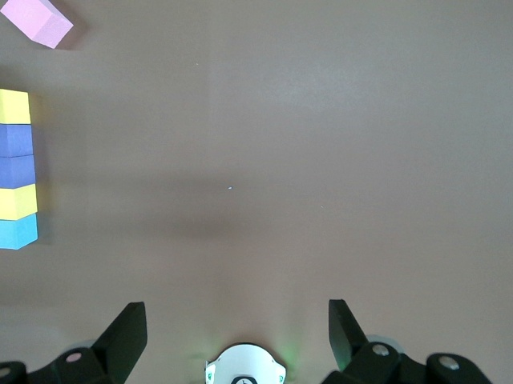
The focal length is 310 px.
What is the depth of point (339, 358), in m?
0.130
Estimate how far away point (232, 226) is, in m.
0.659
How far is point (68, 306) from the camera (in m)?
0.703
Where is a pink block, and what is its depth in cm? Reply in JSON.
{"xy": [38, 19], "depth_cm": 51.5}
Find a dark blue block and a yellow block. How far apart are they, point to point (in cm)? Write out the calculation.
Dark blue block: pixel (14, 135), depth ≈ 57.2 cm
Yellow block: pixel (18, 203), depth ≈ 59.6 cm
Offset in the image plane ≈ 12.8 cm
Depth offset = 59.6 − 57.2 = 2.4 cm
Straight-line distance = √(offset in the image plane² + depth offset²) = √(12.8² + 2.4²) = 13.0 cm
